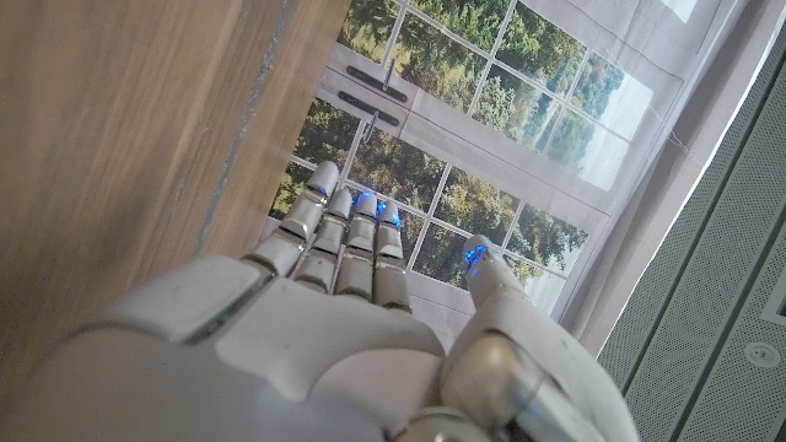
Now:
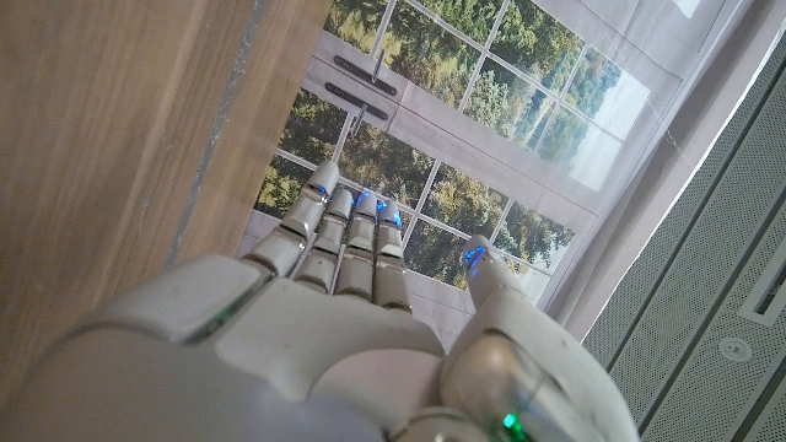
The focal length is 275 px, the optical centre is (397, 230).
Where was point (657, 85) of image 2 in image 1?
[660, 86]
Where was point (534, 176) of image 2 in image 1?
[544, 177]
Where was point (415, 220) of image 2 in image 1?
[428, 224]
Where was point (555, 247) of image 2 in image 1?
[569, 249]
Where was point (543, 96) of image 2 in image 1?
[549, 99]
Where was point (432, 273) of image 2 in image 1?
[446, 278]
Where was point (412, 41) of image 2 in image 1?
[420, 50]
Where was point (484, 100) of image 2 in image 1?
[492, 104]
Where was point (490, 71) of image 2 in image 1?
[496, 77]
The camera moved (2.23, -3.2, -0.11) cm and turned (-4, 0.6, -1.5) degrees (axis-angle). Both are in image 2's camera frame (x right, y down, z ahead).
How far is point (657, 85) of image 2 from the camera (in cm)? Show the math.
Match in image 1: (660, 86)
Lens distortion: small, but non-square pixels can throw off triangulation
Depth ~ 61.2 cm
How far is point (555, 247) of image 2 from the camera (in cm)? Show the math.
Match in image 1: (569, 249)
Lens distortion: small
Corrected for the turn = (569, 249) rotated by (4, -0.6, 1.5) degrees = (564, 234)
Shift in y = 234 - 247 = -13 px
Pixels from centre = 234 - 230 = 4 px
Depth = (focal length * move down - pixels from centre * move ahead) / shift = (275 * (-3.2) - 4 * (-0.11)) / (-13) = (-880 - (-0.44)) / (-13) = -879.56 / (-13) = 67.7 cm
